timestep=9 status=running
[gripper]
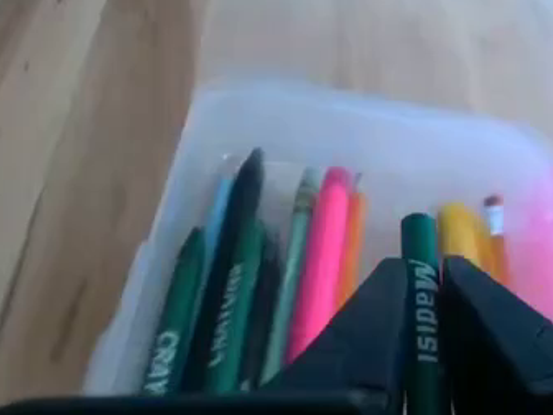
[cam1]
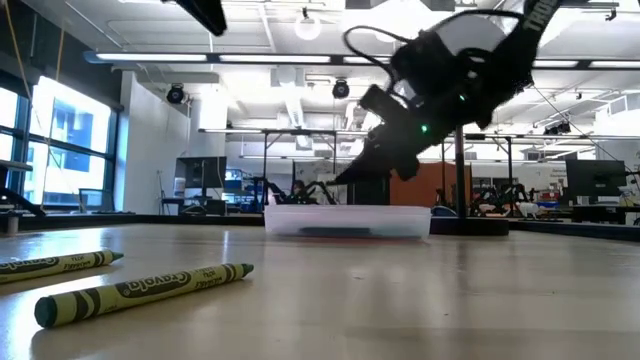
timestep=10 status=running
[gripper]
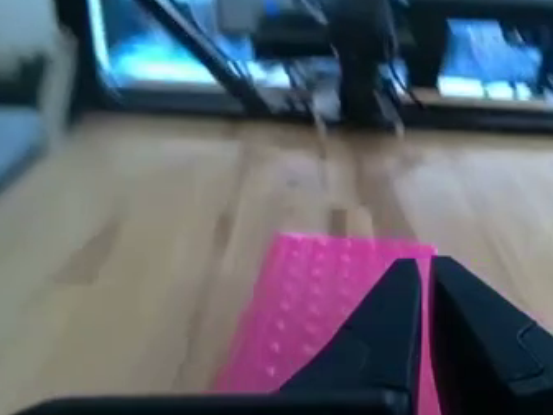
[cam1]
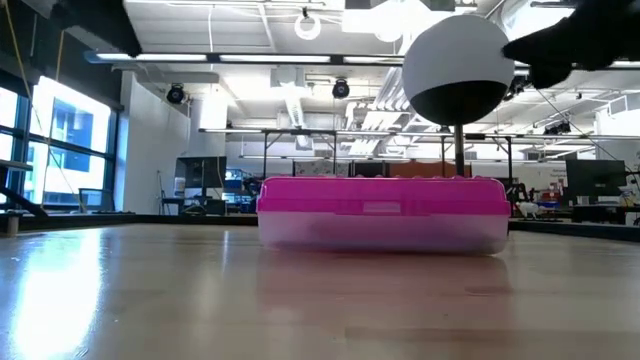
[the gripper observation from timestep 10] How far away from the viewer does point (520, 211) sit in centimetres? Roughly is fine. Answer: 53 centimeters
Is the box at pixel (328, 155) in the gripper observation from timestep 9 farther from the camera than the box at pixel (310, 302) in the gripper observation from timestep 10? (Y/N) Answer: N
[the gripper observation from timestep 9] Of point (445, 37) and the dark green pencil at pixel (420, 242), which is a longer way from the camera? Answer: point (445, 37)
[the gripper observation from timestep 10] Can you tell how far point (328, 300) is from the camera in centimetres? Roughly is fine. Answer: 33 centimeters
